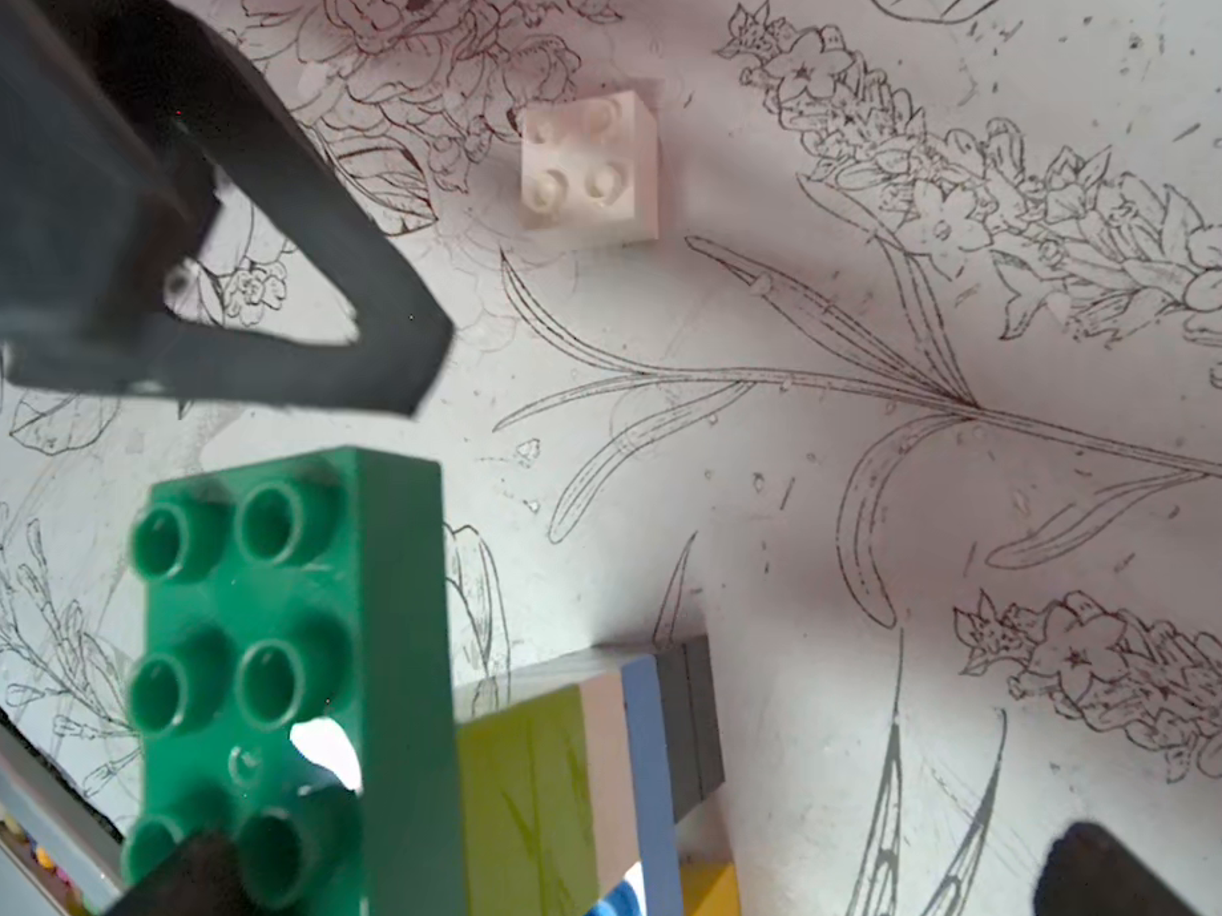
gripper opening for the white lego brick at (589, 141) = 4 cm
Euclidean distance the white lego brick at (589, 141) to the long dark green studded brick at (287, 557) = 16 cm
